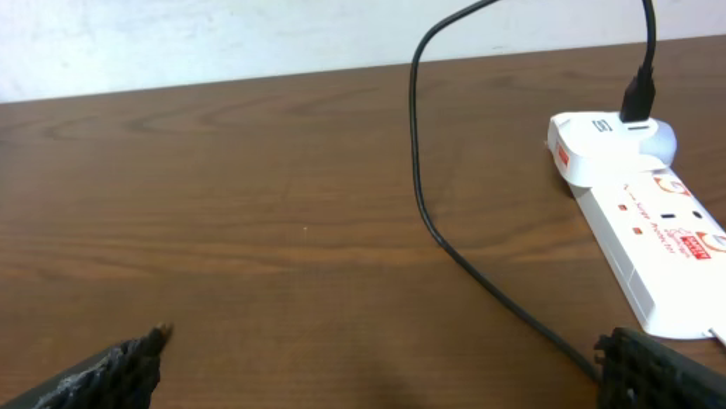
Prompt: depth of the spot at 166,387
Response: 0.252 meters

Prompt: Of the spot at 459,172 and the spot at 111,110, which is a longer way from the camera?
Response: the spot at 111,110

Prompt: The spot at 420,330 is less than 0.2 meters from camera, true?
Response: no

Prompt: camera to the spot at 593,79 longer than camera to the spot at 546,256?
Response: yes

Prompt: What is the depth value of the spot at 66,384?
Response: 0.075 meters

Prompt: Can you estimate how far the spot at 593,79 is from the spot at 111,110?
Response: 0.573 meters

